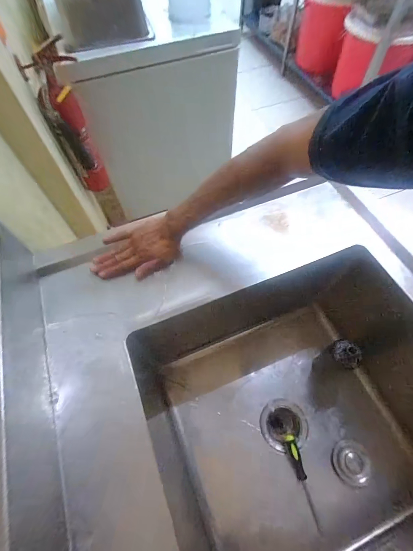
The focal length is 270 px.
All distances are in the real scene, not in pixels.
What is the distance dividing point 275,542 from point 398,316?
0.55 metres

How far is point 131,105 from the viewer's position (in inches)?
44.27

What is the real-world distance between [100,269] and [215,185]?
0.27 meters

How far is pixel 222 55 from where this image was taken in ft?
3.50

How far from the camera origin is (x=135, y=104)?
3.708ft

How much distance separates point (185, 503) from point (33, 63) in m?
1.19

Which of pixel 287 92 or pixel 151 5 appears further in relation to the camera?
pixel 287 92

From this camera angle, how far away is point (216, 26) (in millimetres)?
1061

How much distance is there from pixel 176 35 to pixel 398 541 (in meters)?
1.62

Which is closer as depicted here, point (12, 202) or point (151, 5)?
point (12, 202)

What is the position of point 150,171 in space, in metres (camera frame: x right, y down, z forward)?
(-0.310, -0.575, 1.467)

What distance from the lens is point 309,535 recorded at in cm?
55.5

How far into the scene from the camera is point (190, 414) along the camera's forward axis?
656mm

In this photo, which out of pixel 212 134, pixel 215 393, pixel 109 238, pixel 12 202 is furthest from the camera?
pixel 212 134

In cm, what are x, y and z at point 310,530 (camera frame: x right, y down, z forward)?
(21.9, 53.6, 56.1)

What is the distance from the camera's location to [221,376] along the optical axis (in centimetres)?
70.2

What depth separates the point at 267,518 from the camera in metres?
0.57

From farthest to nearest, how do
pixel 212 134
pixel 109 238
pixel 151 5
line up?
pixel 212 134, pixel 151 5, pixel 109 238

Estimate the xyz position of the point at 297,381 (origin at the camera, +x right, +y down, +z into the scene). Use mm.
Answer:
(241, 279, 704)

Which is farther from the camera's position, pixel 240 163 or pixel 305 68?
pixel 305 68

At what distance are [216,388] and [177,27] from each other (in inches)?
52.74

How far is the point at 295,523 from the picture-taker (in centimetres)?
56.6

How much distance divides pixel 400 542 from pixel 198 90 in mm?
1535
